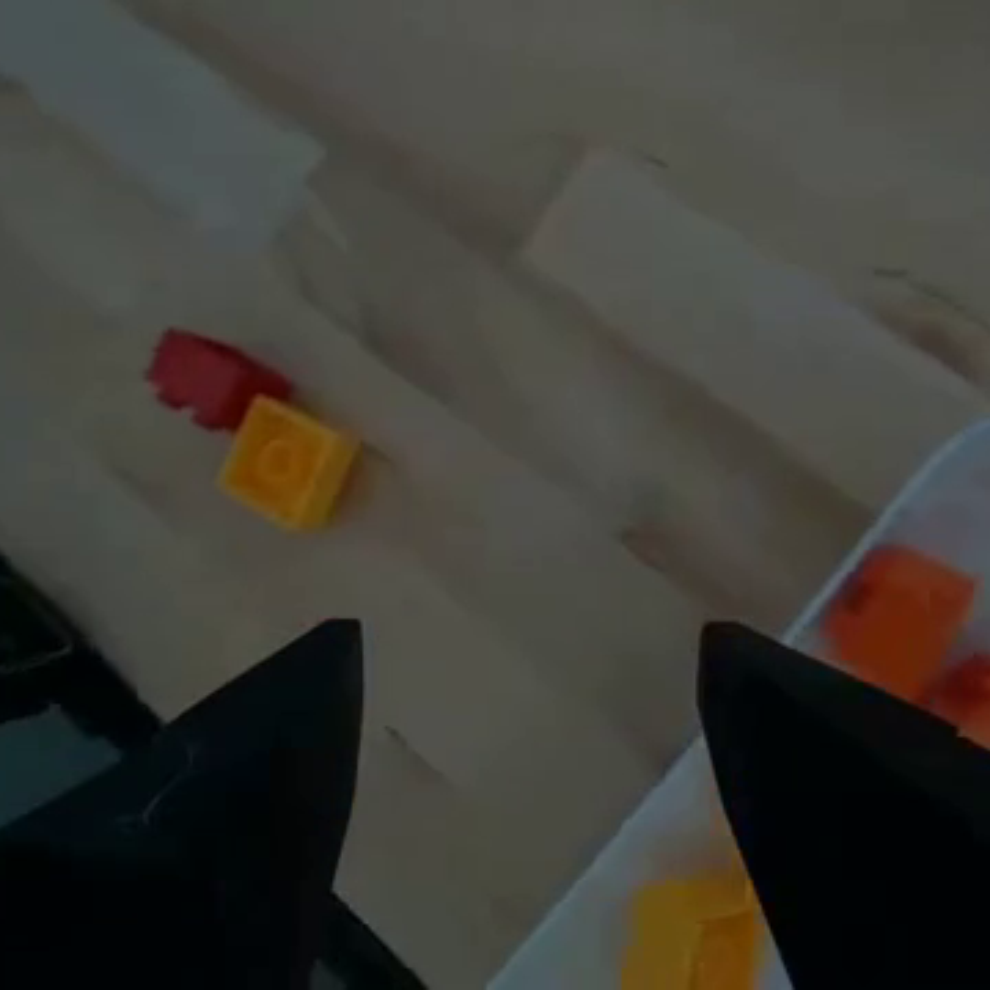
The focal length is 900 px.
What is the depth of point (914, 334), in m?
0.242
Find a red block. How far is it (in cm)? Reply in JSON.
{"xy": [204, 375], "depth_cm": 27.9}
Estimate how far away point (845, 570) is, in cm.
23.0
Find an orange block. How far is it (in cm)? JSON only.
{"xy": [895, 620], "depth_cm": 21.4}
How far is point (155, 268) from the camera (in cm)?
32.4
